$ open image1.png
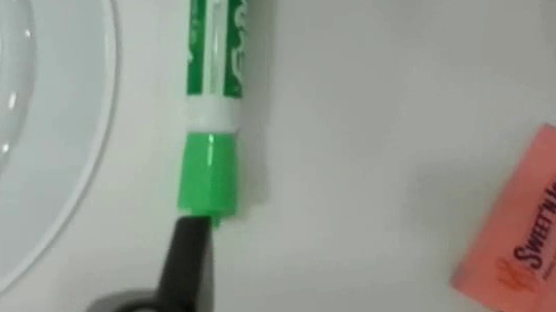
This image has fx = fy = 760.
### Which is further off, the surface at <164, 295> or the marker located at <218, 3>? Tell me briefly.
Probably the marker located at <218, 3>.

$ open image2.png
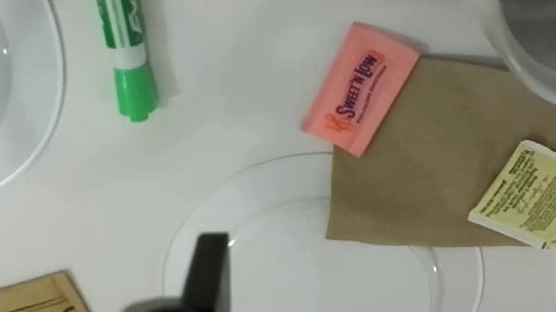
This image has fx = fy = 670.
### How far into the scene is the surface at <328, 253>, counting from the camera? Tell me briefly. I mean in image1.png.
23.9 cm from the camera.

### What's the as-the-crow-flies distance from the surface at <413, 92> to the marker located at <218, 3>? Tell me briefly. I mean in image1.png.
They're about 6.8 cm apart.

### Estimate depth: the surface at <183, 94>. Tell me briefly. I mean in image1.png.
Roughly 23.5 cm from the viewpoint.

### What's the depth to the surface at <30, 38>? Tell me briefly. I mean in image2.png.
Close to 31.6 cm.

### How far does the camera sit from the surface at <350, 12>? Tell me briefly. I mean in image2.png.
It's roughly 31.2 cm from the lens.

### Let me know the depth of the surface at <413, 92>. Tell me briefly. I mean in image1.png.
24.2 cm from the camera.

